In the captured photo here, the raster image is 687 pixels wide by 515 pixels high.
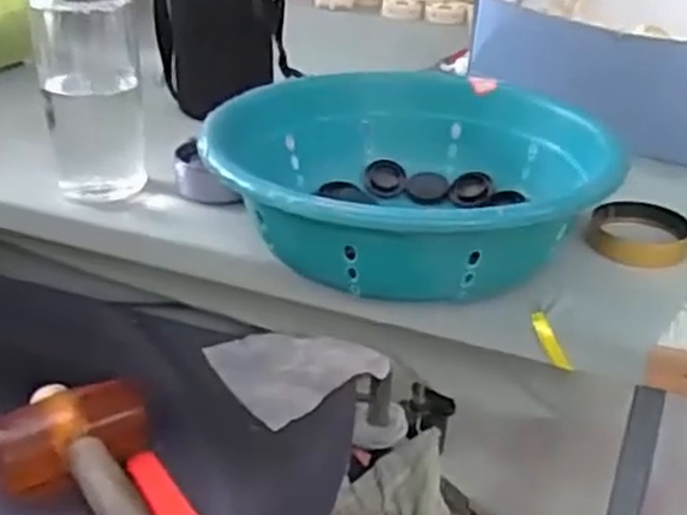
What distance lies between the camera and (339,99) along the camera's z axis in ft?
2.055

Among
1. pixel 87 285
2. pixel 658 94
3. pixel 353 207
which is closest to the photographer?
pixel 353 207

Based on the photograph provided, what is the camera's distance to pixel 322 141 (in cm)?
62.7

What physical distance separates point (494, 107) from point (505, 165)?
0.148 feet

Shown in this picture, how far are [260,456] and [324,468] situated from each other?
83 millimetres

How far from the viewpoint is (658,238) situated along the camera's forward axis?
56.5 centimetres

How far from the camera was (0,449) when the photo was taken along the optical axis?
0.592 m

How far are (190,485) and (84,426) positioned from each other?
90 millimetres

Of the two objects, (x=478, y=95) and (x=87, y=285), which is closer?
(x=478, y=95)

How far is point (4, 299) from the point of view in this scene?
767 mm

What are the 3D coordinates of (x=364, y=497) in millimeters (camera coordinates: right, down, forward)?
(25, 269, 935)

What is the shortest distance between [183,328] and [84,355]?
0.305 ft

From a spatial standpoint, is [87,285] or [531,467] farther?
[531,467]

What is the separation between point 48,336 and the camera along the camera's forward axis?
0.789 meters

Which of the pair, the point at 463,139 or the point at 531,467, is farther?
the point at 531,467

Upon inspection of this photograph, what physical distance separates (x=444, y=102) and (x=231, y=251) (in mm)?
200

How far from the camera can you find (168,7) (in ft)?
2.490

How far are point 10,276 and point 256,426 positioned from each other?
0.266 metres

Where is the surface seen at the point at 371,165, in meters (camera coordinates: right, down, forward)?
(0.022, -0.072, 0.643)

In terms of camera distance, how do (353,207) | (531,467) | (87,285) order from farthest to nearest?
1. (531,467)
2. (87,285)
3. (353,207)

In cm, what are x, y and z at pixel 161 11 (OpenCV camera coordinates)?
(-16.5, -22.4, 76.3)

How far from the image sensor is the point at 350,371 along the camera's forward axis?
722mm

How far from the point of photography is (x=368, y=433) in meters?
1.048
